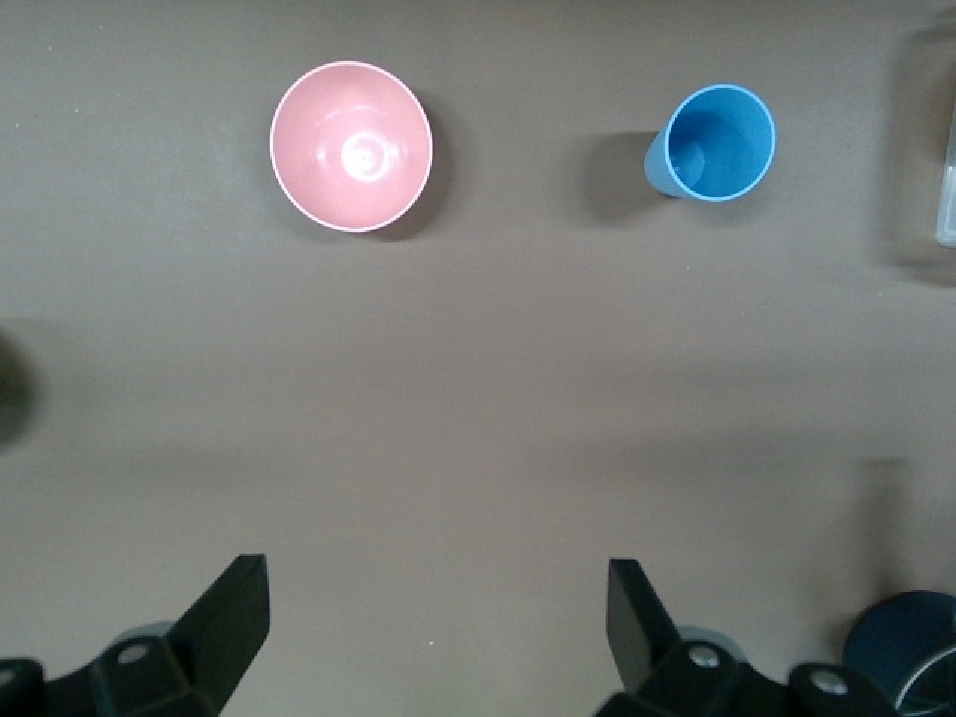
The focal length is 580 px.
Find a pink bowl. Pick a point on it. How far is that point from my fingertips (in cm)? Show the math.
Where the fingertips would meet: pixel (443, 571), depth ≈ 16.4 cm
Pink bowl: pixel (350, 141), depth ≈ 51.6 cm
Ahead = object depth - fingertip depth = 51.6 - 16.4 = 35.2 cm
Right of the fingertips ≈ -10.7 cm
Down from the fingertips ≈ -25.7 cm
Distance = √(ahead² + right² + down²) = √(35.2² + (-10.7)² + (-25.7)²) = 44.9 cm
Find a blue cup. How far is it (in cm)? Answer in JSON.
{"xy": [711, 153], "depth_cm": 50.8}
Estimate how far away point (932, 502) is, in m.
0.59
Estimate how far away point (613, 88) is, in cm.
51.7
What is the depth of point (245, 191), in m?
0.54
